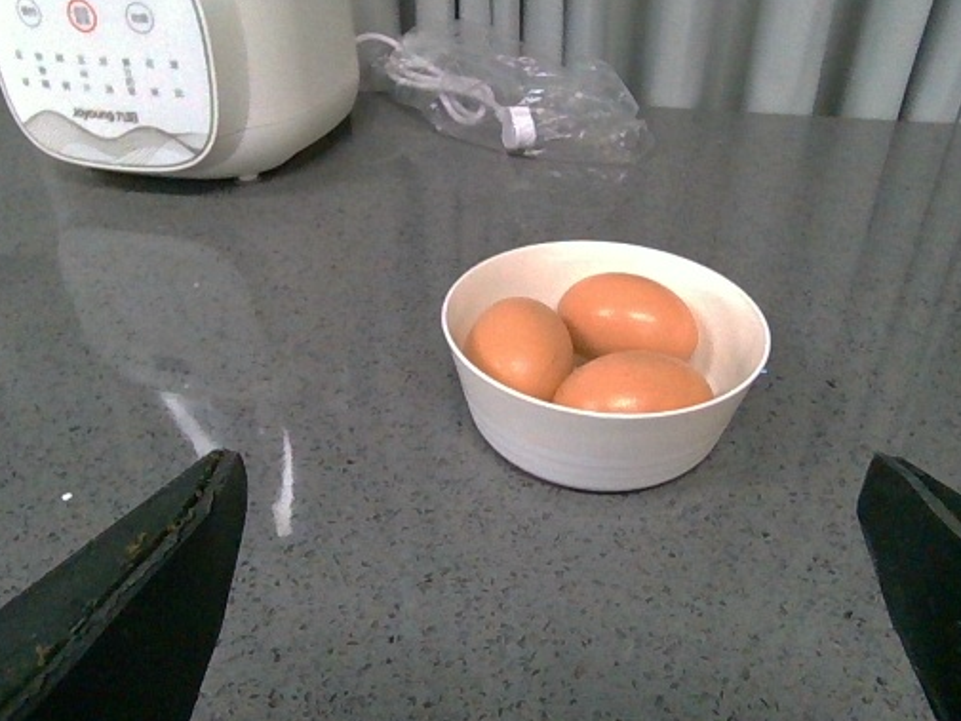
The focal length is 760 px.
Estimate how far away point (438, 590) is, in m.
0.227
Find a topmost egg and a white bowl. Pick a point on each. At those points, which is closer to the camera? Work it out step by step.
Topmost egg: at (615, 311), depth ≈ 29.3 cm
White bowl: at (585, 449), depth ≈ 24.0 cm
Compare the depths: 24.0 < 29.3
Closer to the camera: white bowl
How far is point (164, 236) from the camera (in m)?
0.430
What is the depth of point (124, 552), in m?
0.076
